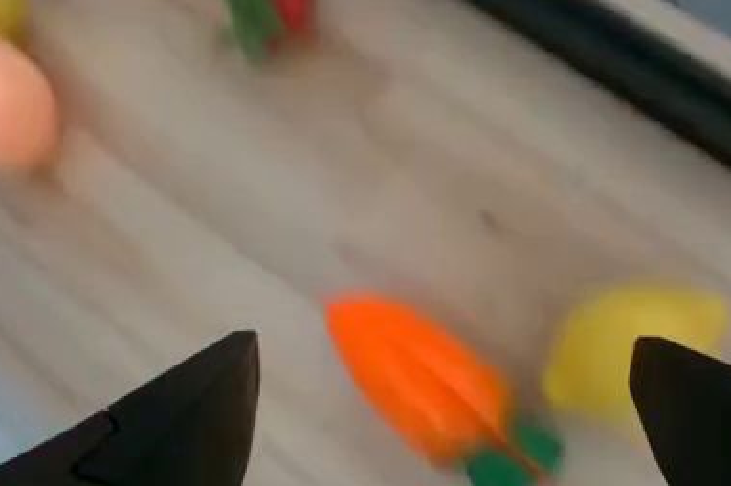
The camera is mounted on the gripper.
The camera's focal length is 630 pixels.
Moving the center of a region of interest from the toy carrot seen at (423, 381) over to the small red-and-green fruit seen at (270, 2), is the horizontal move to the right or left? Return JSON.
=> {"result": "left"}
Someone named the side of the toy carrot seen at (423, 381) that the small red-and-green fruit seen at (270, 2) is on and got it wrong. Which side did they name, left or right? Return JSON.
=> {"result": "right"}
